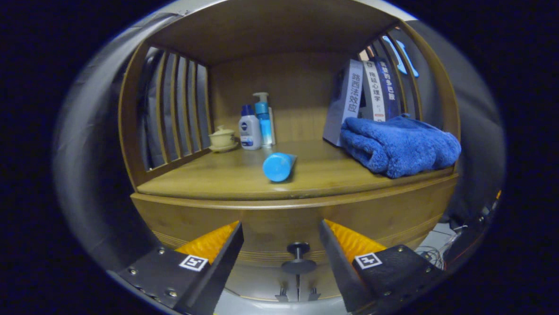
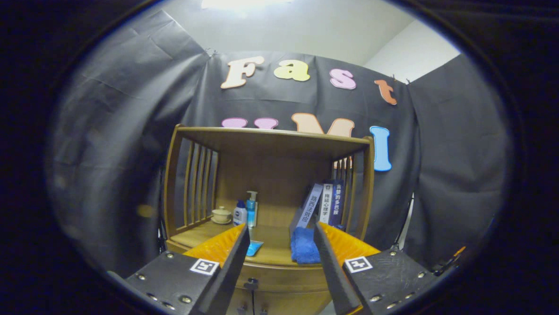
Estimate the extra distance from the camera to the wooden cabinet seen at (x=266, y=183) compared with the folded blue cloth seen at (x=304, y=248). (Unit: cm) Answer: 35.6 cm
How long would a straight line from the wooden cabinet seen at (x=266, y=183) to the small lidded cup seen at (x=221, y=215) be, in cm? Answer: 25.6 cm
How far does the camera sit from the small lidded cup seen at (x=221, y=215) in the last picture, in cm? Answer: 56.2 cm
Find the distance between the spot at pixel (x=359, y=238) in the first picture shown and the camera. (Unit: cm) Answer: 9.0 cm
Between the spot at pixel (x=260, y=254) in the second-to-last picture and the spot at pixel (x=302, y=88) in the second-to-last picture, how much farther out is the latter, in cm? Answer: 30.0 cm
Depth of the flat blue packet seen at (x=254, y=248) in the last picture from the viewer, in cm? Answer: 37.8 cm
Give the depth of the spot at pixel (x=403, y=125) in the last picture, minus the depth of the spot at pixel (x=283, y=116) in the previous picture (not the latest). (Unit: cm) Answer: 31.4 cm
